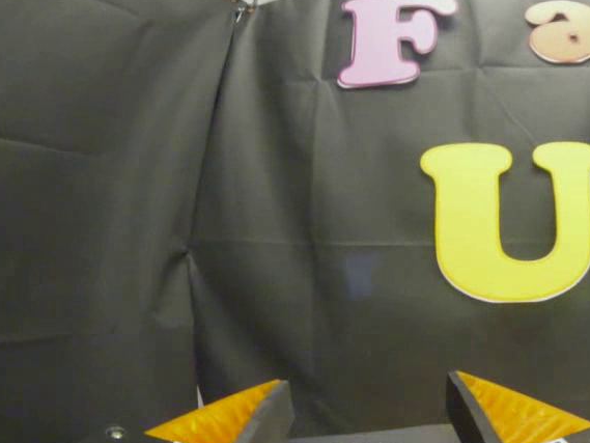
distance between the surface at x=321, y=208 and the surface at x=479, y=36: 59.2 cm
the surface at x=237, y=431 camera range: 10.3 cm
direct distance the surface at x=202, y=289–the surface at x=237, y=431: 70.0 cm
lens-to-surface at x=321, y=208 distance: 68.5 cm
the surface at x=571, y=112 vs the surface at x=479, y=36 farther: The surface at x=479, y=36
the surface at x=359, y=200-to-surface at x=202, y=289 depth gap: 11.9 cm
the surface at x=316, y=416 depth from viewpoint: 64.0 cm
